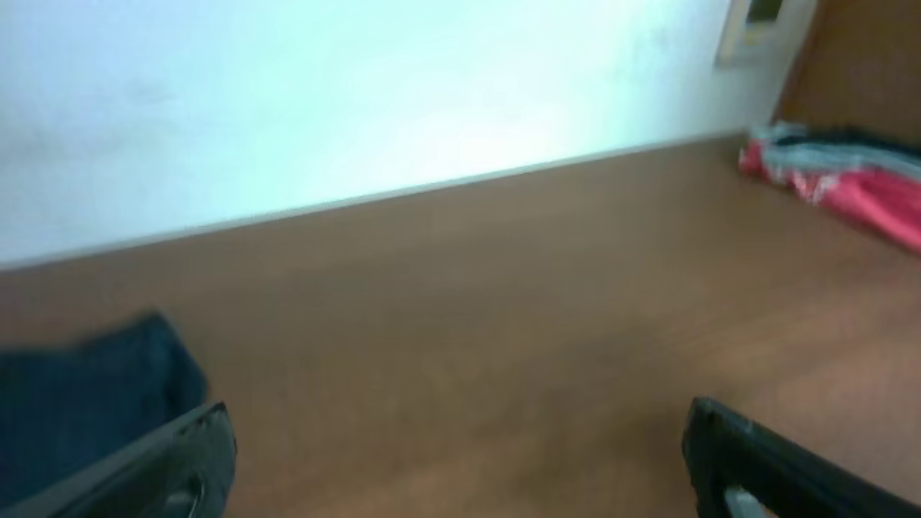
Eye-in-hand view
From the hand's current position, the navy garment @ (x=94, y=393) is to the left.
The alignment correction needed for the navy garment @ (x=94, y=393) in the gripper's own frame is 260mm left and 156mm down.
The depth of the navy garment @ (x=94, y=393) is 327mm.
